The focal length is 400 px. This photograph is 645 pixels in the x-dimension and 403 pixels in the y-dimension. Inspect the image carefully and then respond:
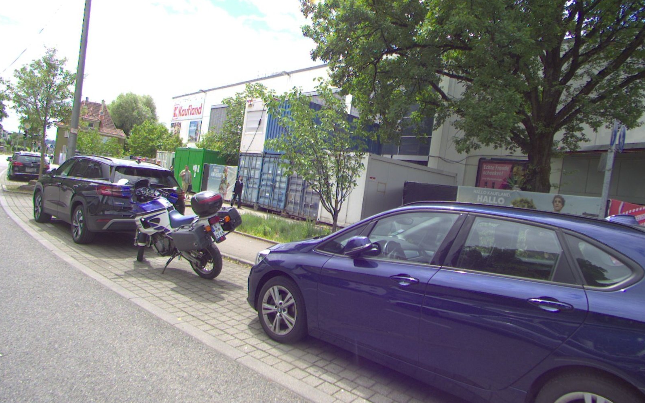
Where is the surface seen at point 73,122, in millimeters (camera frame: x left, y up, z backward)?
(9717, 2970, -15672)

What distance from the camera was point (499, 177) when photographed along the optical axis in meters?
23.2

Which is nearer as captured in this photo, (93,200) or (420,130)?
(93,200)

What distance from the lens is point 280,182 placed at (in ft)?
61.9

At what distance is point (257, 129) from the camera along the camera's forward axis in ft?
68.2

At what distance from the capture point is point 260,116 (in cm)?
2066

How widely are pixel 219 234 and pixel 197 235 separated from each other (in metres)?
0.41

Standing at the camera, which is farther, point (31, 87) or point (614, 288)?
point (31, 87)

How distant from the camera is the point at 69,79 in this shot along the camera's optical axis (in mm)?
17608

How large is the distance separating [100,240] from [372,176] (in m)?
9.39

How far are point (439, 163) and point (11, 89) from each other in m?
20.6

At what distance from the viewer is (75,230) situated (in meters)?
7.55

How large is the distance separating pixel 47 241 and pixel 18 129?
3841 cm

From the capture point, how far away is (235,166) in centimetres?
2698

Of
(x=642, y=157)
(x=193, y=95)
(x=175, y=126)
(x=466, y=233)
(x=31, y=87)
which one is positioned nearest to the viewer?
(x=466, y=233)

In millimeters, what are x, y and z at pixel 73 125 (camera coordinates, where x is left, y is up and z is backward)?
(9727, 2854, -15676)

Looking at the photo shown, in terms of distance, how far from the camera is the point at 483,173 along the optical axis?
2394 centimetres

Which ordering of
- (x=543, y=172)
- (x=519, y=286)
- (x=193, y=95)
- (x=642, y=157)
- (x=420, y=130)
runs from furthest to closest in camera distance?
(x=193, y=95), (x=420, y=130), (x=642, y=157), (x=543, y=172), (x=519, y=286)

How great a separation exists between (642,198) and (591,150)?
115 inches

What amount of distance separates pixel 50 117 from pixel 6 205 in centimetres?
696

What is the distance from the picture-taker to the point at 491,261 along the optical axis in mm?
3751

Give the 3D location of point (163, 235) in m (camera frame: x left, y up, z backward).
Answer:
(2.47, -0.50, -6.21)

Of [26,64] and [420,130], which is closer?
[26,64]
